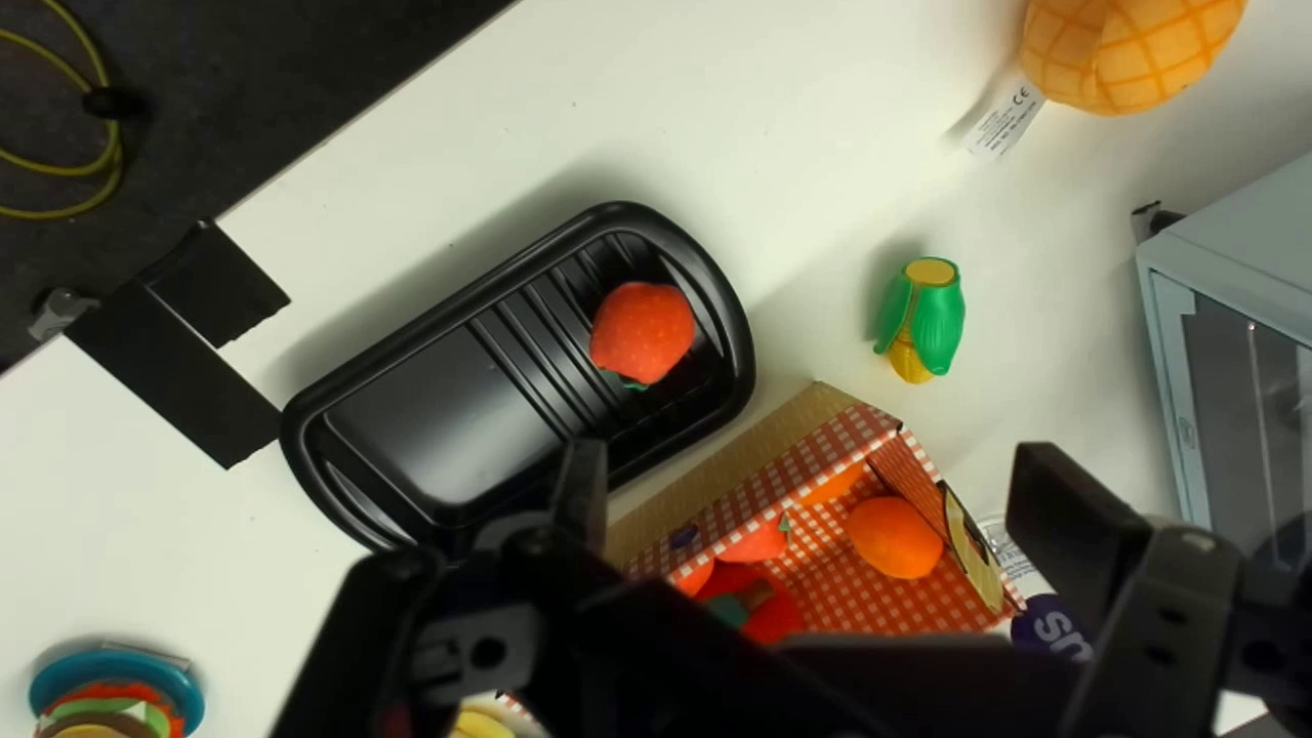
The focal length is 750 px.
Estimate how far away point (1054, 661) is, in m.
0.093
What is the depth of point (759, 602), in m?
0.479
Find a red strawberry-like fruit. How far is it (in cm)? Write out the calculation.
Pixel: (644, 331)
Edges: (614, 373), (672, 286)
Size in the image = √((672 - 614)² + (373 - 286)²) = 105 px
True size ≈ 5.4 cm
Distance = focal length × true size / size in the image = 750 × 5.4 / 105 = 38.6 cm
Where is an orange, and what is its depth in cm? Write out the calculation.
Pixel: (895, 537)
Edges: (860, 501), (927, 575)
Size in the image = √((927 - 860)² + (575 - 501)²) = 100 px
True size ≈ 6.0 cm
Distance = focal length × true size / size in the image = 750 × 6.0 / 100 = 45.0 cm
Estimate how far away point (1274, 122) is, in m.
0.434
